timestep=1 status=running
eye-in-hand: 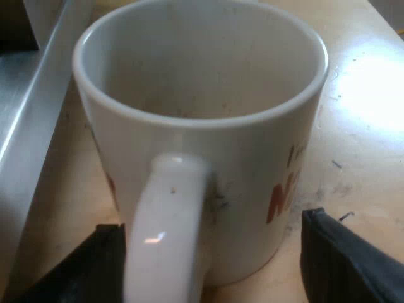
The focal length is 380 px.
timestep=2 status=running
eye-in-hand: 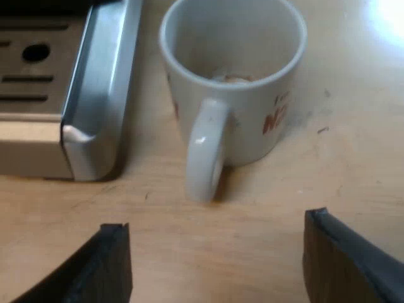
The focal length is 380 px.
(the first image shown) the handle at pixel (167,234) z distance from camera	3.7 in
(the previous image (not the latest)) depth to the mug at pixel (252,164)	4.5 in
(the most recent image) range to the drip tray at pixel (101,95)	10.0 in
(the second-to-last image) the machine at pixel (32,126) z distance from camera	7.0 in
